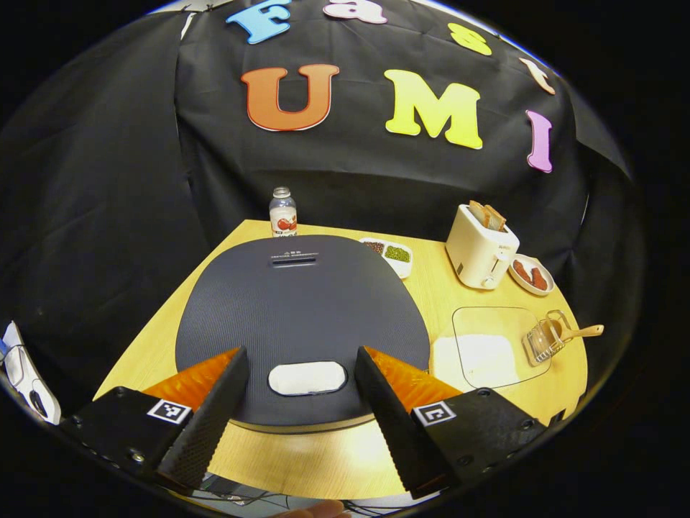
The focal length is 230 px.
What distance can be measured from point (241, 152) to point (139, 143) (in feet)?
1.220

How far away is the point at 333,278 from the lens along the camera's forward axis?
8.29 inches

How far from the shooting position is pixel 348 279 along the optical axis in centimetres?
21.2

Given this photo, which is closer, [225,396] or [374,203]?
[225,396]

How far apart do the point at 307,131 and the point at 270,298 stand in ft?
2.052

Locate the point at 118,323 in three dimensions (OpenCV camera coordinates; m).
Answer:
(-0.838, 0.285, 0.507)

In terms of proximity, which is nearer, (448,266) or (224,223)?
(448,266)

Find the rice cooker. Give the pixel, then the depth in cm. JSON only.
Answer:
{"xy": [299, 316], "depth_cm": 17.3}

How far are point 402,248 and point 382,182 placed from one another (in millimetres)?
254

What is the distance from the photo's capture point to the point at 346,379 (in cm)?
13.7

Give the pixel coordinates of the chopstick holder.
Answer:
[542,341]

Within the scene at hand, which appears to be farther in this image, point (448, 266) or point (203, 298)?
point (448, 266)

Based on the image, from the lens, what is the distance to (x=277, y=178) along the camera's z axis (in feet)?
2.227

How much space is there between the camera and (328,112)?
55.3cm

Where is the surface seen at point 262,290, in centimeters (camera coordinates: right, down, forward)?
(-7.2, 3.2, 19.1)

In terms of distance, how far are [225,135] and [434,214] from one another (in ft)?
2.517

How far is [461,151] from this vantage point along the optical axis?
61.0 cm

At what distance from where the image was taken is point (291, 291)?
194 millimetres

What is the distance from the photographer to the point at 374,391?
107mm
